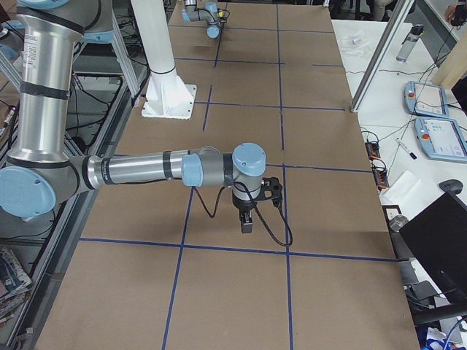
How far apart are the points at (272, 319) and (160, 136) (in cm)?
93.9
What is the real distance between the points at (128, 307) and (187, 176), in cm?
59.0
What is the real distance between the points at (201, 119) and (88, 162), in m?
0.764
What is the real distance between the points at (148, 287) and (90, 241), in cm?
30.1
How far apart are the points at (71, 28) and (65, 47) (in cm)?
4.1
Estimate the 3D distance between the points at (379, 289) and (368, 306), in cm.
7.5
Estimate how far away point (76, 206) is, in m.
1.978
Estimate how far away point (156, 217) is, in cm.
109.0
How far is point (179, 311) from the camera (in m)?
0.895
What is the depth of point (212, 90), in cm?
154.3
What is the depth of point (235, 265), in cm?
98.1
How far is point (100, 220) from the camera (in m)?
1.083
